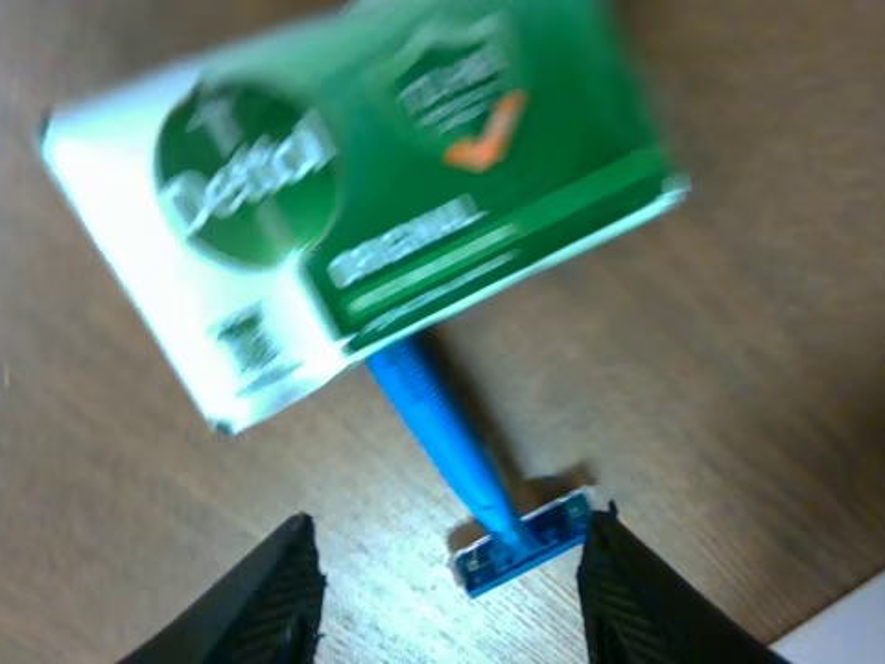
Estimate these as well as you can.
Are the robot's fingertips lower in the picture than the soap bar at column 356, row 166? Yes.
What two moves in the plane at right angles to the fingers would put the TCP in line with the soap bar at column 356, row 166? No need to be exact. Adjust 14 mm left and 55 mm up.
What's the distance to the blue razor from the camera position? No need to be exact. The camera is 149 mm from the blue razor.
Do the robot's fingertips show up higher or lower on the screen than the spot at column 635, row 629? The robot's fingertips are higher in the photo.
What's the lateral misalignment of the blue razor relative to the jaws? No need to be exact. Roughly 18 mm right.
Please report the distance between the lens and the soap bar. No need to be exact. Looks like 88 mm.
